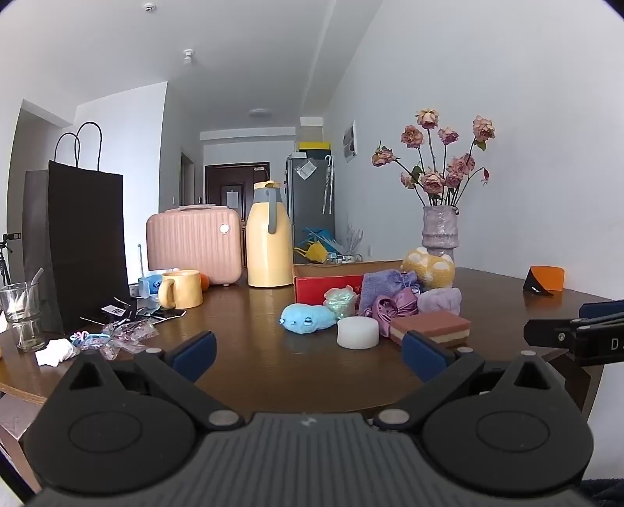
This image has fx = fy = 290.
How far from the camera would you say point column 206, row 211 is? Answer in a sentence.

The estimated depth of point column 206, row 211 from the camera is 0.83 m.

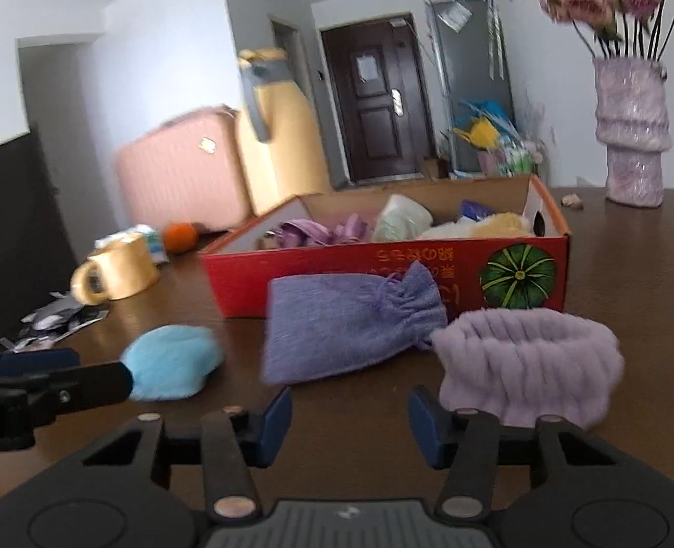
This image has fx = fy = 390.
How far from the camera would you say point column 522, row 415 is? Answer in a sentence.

The estimated depth of point column 522, row 415 from the camera is 0.17 m.

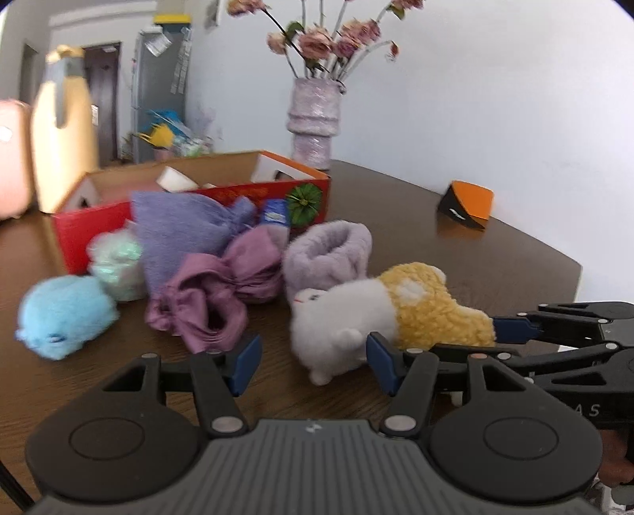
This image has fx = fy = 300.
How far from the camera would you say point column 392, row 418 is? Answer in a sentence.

The estimated depth of point column 392, row 418 from the camera is 0.06 m.

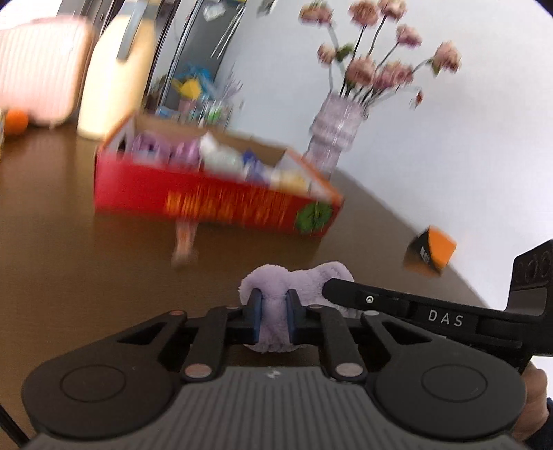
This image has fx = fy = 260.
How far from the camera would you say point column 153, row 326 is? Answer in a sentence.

The estimated depth of point column 153, row 326 from the camera is 0.08 m.

